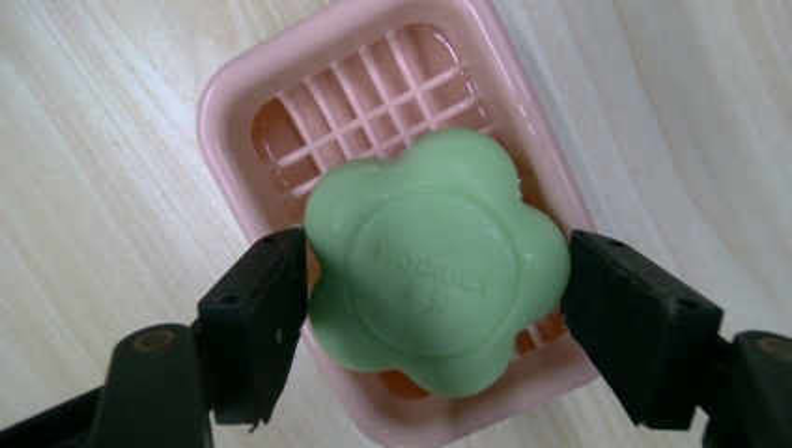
Q1. Teleop here, how wide is the green flower-shaped soap so I can set the jaws? Use centimeters. Round it. Answer in JSON.
A1. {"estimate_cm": 5}

Q2. What's the depth of the green flower-shaped soap in this frame? Use centimeters. Round it. Answer in JSON.
A2. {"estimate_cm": 9}

Q3. What distance separates the pink slatted soap dish from the camera? Use centimeters. Round it. Answer in JSON.
A3. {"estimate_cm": 11}

